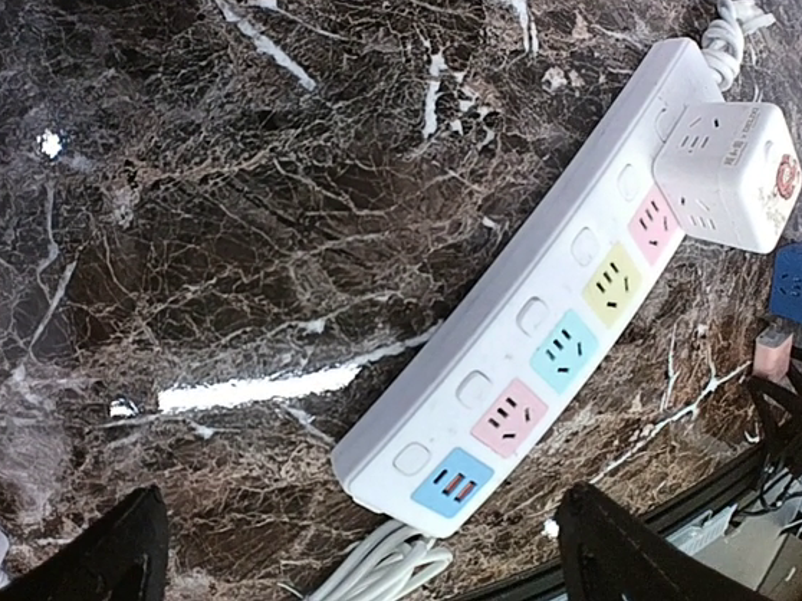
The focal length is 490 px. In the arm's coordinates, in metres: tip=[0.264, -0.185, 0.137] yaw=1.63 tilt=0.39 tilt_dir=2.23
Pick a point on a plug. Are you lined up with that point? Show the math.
Plug: pixel (729, 177)
Spot straight below the gripper: (273, 331)
Error right in the picture: about 0.180 m
Error up in the picture: about 0.068 m
Picture right, in the arm's axes = (cos(yaw), sin(yaw)) = (cos(1.63), sin(1.63)) = (-0.059, 0.998)
Picture up, in the arm's axes = (-sin(yaw), cos(yaw)) = (-0.998, -0.059)
Move = error right * picture right + error up * picture up = 0.180 * (-0.059, 0.998) + 0.068 * (-0.998, -0.059) = (-0.078, 0.176) m
Target = tip + move = (0.264, -0.185) + (-0.078, 0.176) = (0.186, -0.009) m
Length of the move = sqrt((-0.078)^2 + 0.176^2) = 0.193 m
Lined up (within 0.02 m)? 0.193 >= 0.02, so no
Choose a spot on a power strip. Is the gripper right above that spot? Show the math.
Power strip: pixel (528, 337)
Spot straight below the gripper: (273, 331)
Error right in the picture: about 0.108 m
Error up in the picture: about -0.006 m
Picture right, in the arm's axes = (cos(yaw), sin(yaw)) = (cos(1.63), sin(1.63)) = (-0.059, 0.998)
Picture up, in the arm's axes = (-sin(yaw), cos(yaw)) = (-0.998, -0.059)
Move = error right * picture right + error up * picture up = 0.108 * (-0.059, 0.998) + (-0.006) * (-0.998, -0.059) = (0.000, 0.108) m
Target = tip + move = (0.264, -0.185) + (0.000, 0.108) = (0.264, -0.077) m
Length of the move = sqrt(0.000^2 + 0.108^2) = 0.108 m
Lined up (within 0.02 m)? 0.108 >= 0.02, so no
